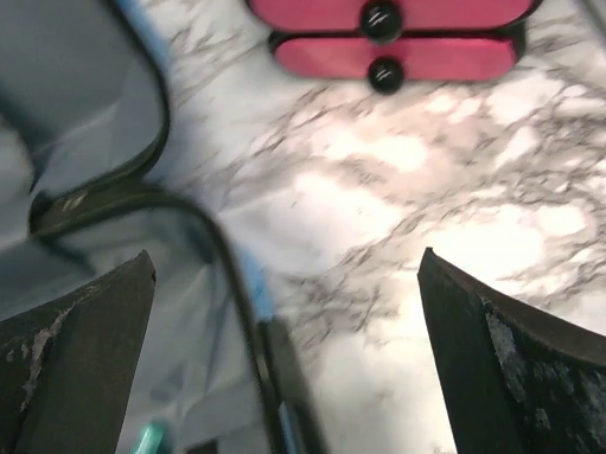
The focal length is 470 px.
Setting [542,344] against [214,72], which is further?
[214,72]

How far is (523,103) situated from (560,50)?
0.055 m

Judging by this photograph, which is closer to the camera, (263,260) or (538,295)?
(538,295)

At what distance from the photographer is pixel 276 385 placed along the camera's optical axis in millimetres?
241

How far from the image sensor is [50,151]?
14.24 inches

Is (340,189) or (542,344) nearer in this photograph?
(542,344)

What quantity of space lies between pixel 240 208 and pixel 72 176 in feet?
0.420

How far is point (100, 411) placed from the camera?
4.42 inches

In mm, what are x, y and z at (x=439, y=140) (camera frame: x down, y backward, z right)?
(-68, -362, 107)

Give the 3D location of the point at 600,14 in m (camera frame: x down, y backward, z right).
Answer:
(-0.172, -0.365, 0.241)

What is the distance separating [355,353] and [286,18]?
0.243 m

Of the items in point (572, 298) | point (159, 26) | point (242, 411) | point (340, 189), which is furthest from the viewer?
point (159, 26)

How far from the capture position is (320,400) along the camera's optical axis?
13.24 inches

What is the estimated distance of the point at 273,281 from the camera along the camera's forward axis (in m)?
0.366

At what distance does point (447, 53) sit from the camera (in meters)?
0.328

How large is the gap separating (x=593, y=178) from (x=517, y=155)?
0.053 meters

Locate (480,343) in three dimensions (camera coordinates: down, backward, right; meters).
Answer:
(0.025, -0.100, 0.038)

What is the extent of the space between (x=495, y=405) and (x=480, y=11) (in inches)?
10.49

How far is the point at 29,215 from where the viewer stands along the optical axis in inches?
11.35

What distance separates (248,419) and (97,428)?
151mm

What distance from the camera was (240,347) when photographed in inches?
11.34

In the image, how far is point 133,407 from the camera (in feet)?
1.109

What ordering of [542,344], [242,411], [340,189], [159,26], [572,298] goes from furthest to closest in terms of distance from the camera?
1. [159,26]
2. [340,189]
3. [572,298]
4. [242,411]
5. [542,344]
